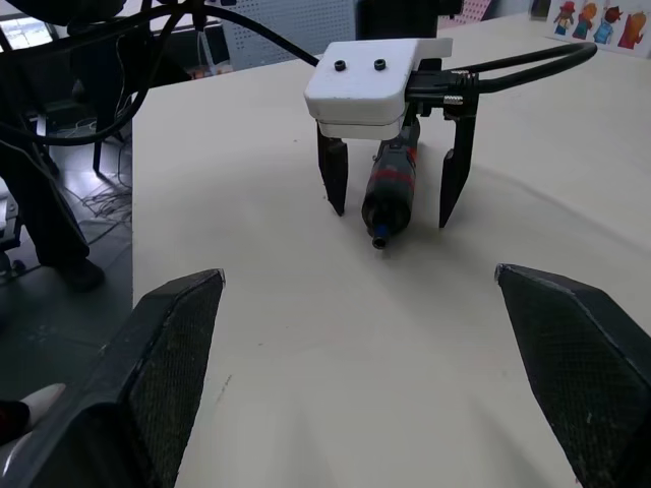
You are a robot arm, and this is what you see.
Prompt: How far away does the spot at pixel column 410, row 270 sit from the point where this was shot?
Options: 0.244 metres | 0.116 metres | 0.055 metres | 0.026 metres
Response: 0.244 metres

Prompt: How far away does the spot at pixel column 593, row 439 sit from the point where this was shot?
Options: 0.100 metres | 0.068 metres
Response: 0.068 metres

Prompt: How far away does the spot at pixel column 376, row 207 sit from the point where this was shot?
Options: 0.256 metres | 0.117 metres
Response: 0.256 metres

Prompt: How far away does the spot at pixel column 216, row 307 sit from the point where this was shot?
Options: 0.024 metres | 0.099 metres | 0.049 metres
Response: 0.099 metres

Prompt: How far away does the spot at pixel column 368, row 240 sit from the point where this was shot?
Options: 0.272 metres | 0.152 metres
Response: 0.272 metres

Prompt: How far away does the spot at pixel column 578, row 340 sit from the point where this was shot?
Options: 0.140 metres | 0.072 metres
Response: 0.072 metres

